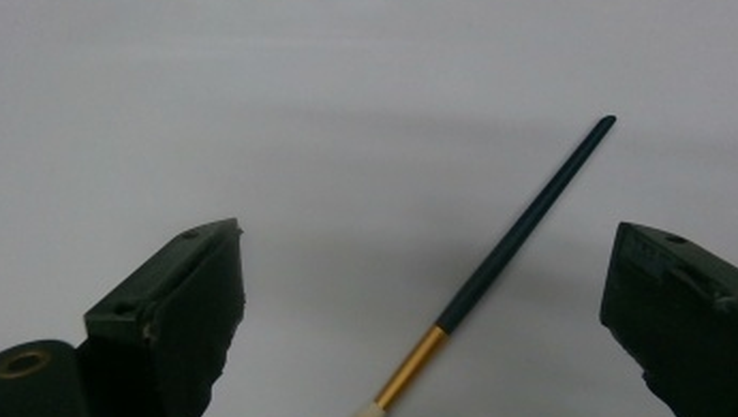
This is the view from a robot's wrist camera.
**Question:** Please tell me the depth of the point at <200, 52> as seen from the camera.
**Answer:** Around 24.1 centimetres.

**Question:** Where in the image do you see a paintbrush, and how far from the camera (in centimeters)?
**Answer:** <501, 266>, 17.5 centimetres

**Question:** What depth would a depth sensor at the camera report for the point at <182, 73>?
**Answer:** Around 23.8 centimetres.

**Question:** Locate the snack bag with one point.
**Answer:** Not visible.

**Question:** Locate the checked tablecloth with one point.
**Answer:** Not found.

